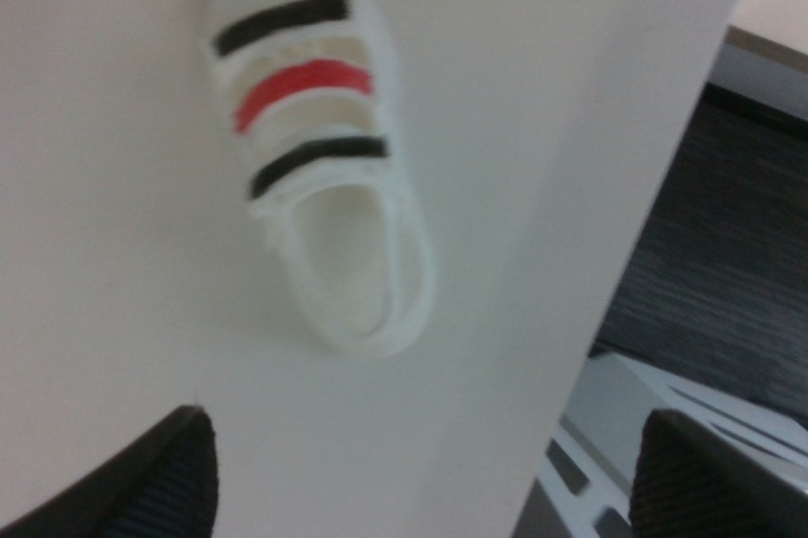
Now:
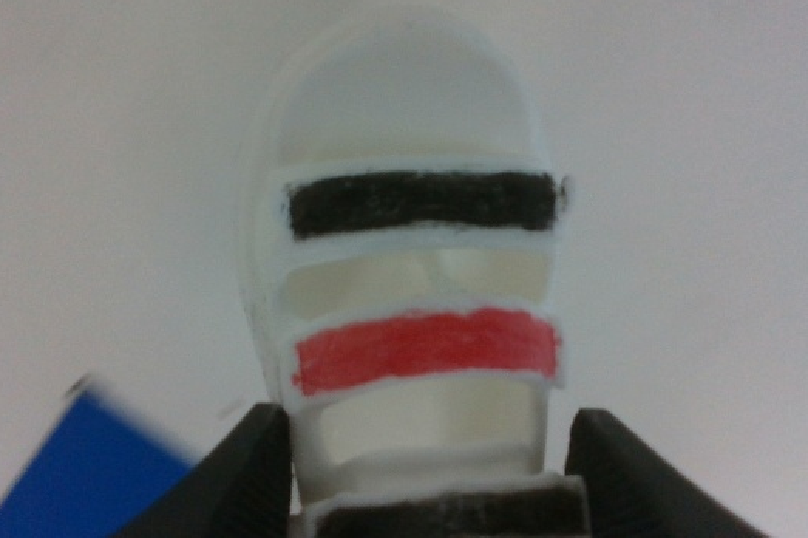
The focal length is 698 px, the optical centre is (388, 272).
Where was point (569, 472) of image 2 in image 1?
on the gripper
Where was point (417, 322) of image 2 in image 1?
moved
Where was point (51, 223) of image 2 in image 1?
out of view
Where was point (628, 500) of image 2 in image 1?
on the gripper
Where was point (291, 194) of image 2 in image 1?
moved
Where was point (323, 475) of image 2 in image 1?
moved
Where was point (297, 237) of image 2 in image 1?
moved
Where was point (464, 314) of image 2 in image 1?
moved
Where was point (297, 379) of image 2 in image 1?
moved
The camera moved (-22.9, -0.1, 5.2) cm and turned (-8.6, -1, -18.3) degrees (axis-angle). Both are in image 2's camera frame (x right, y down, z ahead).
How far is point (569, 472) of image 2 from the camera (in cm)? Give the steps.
Same point in image 1: it moves with the camera, so can't triangulate
Depth by eye ≈ 11.4 cm
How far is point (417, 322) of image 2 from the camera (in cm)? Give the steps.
Same point in image 1: it moved, so can't triangulate
Depth by eye ≈ 10.2 cm
